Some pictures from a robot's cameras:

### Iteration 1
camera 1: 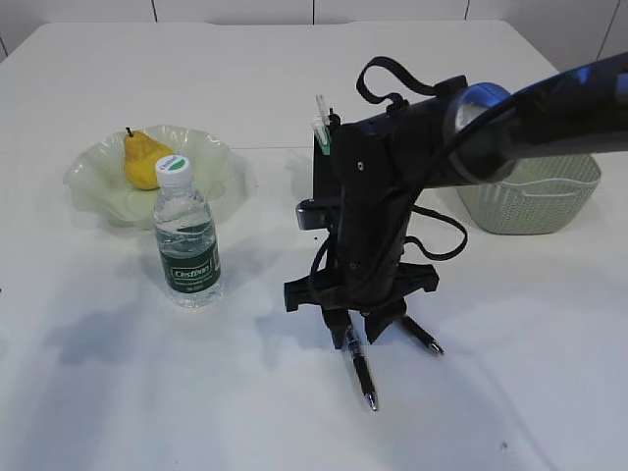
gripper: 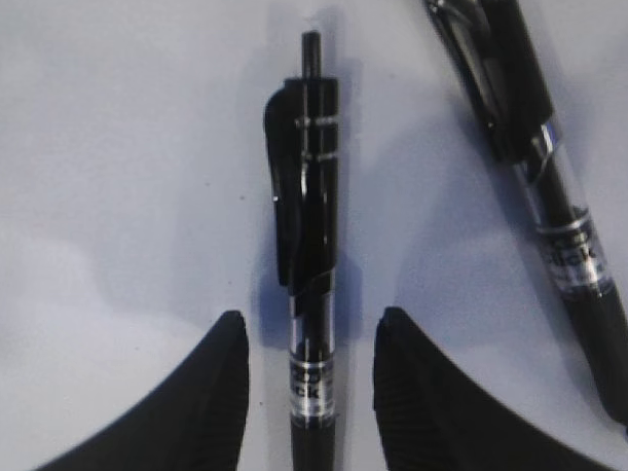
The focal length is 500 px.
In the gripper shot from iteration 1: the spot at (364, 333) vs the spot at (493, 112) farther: The spot at (364, 333).

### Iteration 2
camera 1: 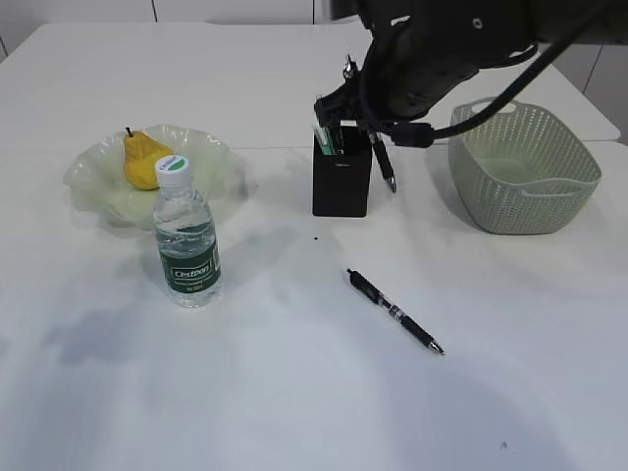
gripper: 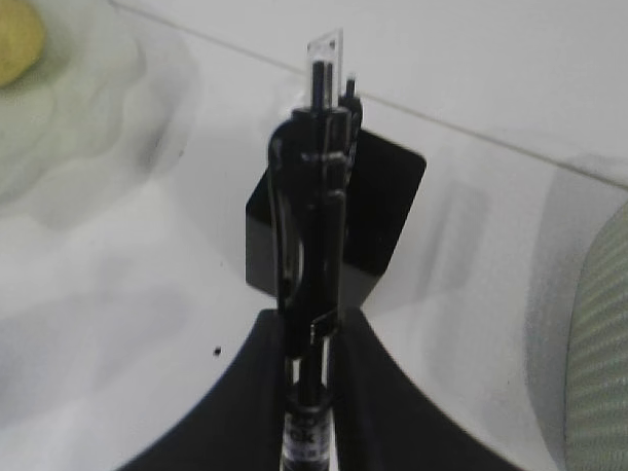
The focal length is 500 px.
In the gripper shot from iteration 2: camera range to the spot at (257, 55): 409 mm.

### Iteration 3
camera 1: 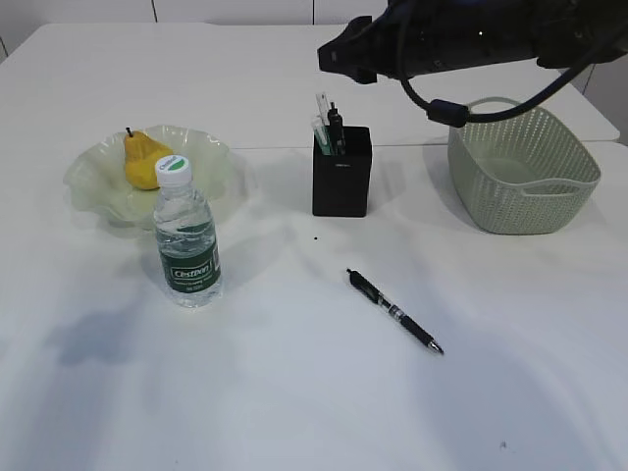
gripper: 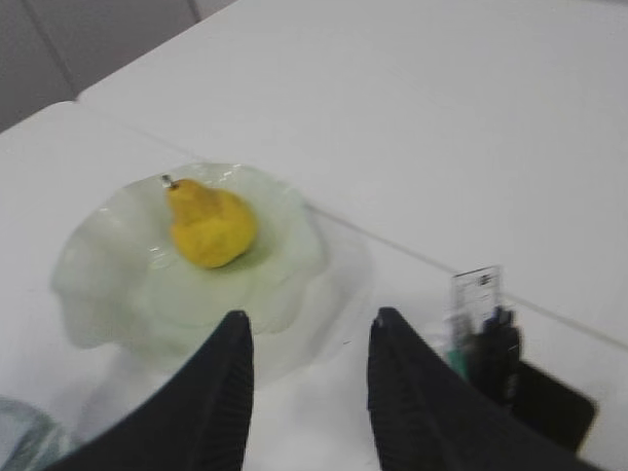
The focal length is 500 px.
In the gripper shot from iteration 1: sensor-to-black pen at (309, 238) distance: 112 mm.
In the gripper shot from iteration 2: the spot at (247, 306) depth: 328 mm.
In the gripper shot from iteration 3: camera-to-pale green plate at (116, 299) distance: 439 mm.
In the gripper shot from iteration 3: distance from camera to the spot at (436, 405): 78 mm.
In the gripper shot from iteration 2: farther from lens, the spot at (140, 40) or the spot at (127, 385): The spot at (140, 40).
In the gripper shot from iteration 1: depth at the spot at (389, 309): 116 mm.
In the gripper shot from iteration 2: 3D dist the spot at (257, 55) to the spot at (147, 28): 92 mm.
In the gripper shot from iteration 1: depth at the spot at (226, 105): 112 mm.
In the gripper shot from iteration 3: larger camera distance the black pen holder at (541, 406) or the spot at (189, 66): The spot at (189, 66).
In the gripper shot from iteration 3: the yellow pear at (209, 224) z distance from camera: 423 mm.
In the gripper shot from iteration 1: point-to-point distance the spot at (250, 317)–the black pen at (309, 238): 32 mm.
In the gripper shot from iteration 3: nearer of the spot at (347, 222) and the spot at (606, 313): The spot at (606, 313).
